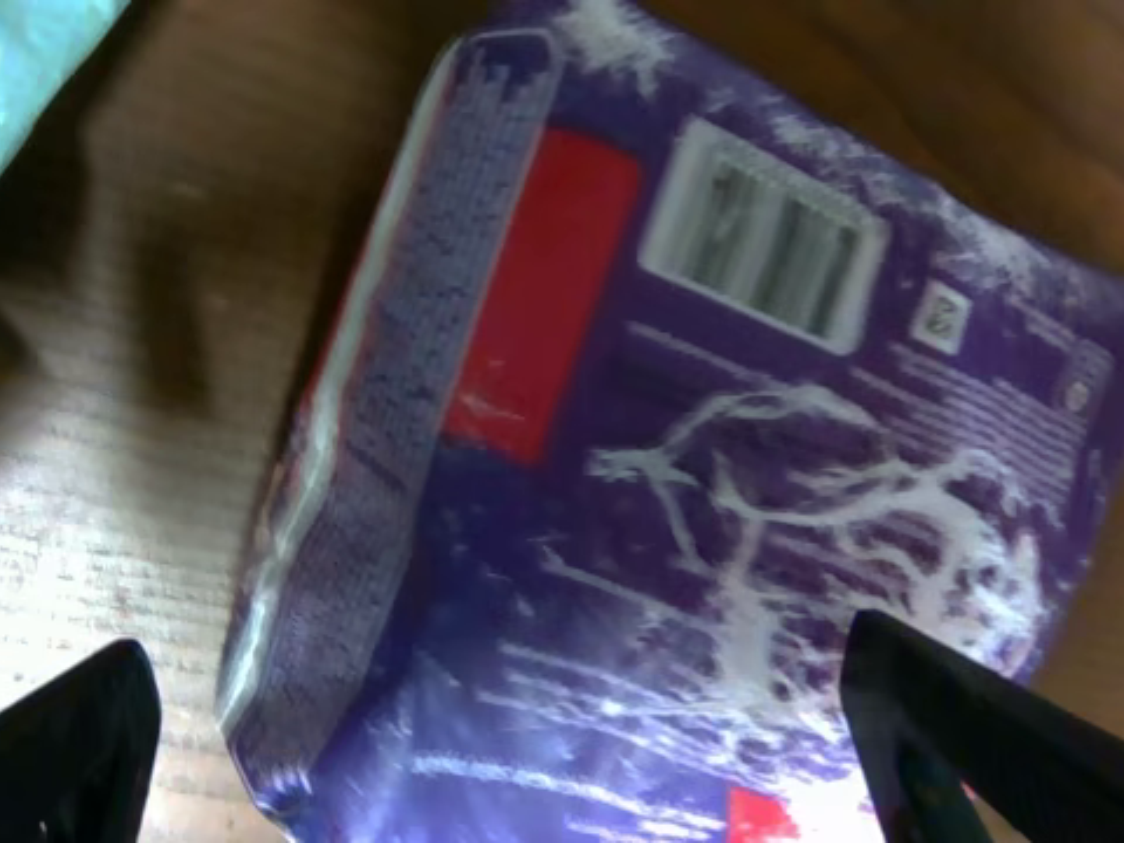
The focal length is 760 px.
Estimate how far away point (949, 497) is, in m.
0.106
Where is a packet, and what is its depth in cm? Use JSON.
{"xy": [729, 401], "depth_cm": 9.4}
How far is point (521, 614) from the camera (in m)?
0.092
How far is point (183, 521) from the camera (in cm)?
13.7
